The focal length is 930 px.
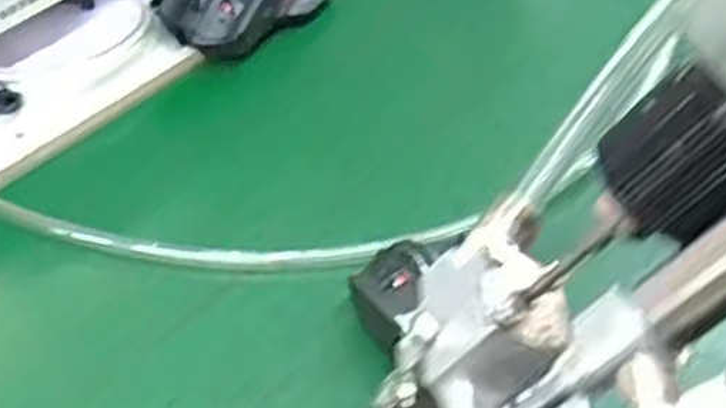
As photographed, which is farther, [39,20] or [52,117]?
[39,20]

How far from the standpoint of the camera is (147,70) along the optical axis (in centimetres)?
49.5

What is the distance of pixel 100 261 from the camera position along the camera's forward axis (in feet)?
1.393

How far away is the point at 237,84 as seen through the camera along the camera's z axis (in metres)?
0.644

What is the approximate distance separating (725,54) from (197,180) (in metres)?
0.531

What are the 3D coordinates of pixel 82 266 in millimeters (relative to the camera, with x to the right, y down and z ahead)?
(-131, 29, 424)

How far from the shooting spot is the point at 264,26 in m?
0.508

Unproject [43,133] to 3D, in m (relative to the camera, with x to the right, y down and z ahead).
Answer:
(-0.163, -0.036, 0.460)

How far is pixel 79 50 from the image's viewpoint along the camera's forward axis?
0.495m

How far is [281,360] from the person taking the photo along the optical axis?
392mm

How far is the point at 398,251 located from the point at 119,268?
13.0 cm

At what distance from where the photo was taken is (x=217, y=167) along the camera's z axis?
25.73 inches

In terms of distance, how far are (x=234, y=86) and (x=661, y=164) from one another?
1.641 feet

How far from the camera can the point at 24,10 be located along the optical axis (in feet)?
1.551

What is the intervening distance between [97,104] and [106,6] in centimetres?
9.1

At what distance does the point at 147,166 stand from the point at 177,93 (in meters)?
0.055

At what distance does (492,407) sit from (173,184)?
475 millimetres

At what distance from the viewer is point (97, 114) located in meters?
0.469

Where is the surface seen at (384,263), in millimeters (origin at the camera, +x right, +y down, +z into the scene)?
(8, 25, 399)
